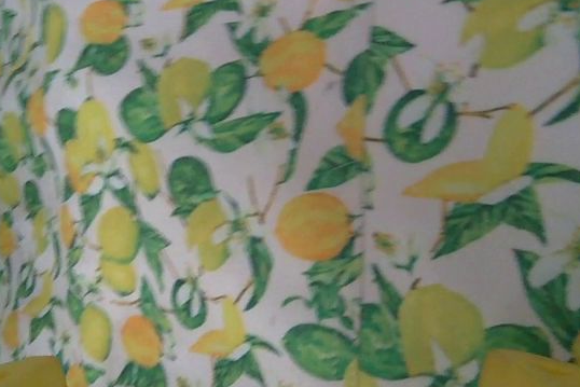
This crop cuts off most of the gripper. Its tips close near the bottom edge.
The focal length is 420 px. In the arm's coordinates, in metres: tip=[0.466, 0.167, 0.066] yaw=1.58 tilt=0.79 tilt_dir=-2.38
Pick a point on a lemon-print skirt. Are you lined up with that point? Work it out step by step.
Lemon-print skirt: at (268, 190)
Going straight down, the gripper lands at: (353, 341)
Offset right in the picture ~ -0.029 m
Offset up in the picture ~ 0.049 m
Picture right, in the arm's axes = (cos(yaw), sin(yaw)) = (cos(1.58), sin(1.58)) = (-0.009, 1.000)
Picture up, in the arm's axes = (-sin(yaw), cos(yaw)) = (-1.000, -0.009)
Move = offset right * picture right + offset up * picture up = -0.029 * (-0.009, 1.000) + 0.049 * (-1.000, -0.009) = (-0.049, -0.029) m
New position = tip + move = (0.466, 0.167) + (-0.049, -0.029) = (0.417, 0.138) m
Length of the move = sqrt((-0.049)**2 + (-0.029)**2) = 0.057 m
Lined up (within 0.02 m)? 0.057 >= 0.02, so no
